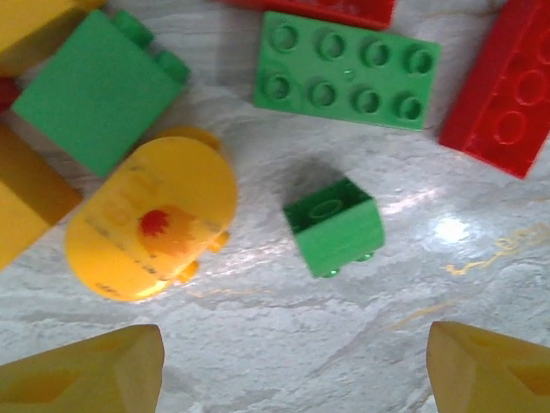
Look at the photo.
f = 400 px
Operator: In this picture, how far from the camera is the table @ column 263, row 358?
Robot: 18.9 cm
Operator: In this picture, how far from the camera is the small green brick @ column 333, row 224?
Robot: 13.8 cm
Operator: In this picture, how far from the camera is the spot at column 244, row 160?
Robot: 15.9 cm
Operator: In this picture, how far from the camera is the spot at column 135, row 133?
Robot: 12.1 cm
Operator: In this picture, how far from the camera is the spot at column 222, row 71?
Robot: 14.8 cm
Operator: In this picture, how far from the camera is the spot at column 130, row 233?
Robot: 13.0 cm
